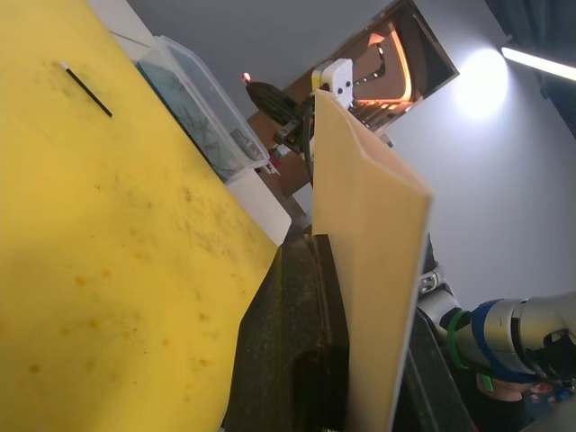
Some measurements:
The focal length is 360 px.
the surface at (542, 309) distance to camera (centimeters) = 29.3
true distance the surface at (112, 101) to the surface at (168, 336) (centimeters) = 22.8
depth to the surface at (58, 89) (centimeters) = 26.7
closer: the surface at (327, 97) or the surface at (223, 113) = surface at (327, 97)
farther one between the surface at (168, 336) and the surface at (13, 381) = surface at (168, 336)
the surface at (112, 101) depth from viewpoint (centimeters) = 32.5
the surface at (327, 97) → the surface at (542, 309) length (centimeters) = 31.2
